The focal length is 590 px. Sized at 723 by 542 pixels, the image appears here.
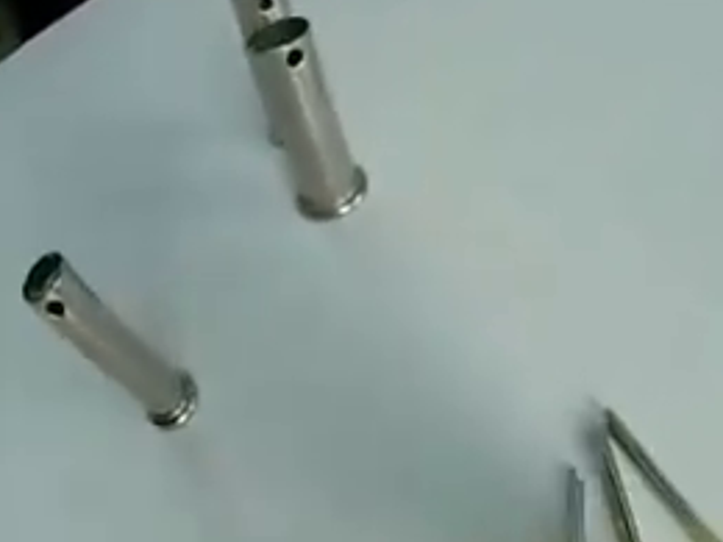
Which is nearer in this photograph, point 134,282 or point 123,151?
point 134,282

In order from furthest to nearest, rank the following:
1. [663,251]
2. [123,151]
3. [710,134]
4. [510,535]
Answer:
[123,151] > [710,134] > [663,251] > [510,535]

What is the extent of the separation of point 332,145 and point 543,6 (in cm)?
15.2

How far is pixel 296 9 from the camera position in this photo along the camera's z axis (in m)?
0.313

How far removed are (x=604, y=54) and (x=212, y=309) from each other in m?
0.184

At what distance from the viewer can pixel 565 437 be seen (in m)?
0.131

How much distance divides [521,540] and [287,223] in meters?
0.127

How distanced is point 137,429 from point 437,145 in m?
0.139

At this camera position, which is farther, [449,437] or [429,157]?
[429,157]

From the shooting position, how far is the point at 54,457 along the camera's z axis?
172 mm

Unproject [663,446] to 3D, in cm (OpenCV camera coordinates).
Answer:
(7.0, 4.2, 12.2)

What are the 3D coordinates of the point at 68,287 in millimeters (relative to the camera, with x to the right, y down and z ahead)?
(-68, 3, 123)

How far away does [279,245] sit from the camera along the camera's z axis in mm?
196

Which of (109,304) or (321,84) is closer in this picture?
(321,84)

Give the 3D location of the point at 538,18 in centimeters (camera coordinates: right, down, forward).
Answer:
(7.6, -12.0, 25.0)

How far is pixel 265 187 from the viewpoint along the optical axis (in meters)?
0.217

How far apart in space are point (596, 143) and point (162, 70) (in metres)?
0.241

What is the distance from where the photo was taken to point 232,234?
0.207m

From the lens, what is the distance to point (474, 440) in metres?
0.138

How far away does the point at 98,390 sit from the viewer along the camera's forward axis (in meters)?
0.182

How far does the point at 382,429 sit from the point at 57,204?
0.673 feet

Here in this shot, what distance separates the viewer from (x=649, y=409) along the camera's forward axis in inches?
5.06

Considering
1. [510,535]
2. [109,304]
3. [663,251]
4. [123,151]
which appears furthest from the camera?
[123,151]
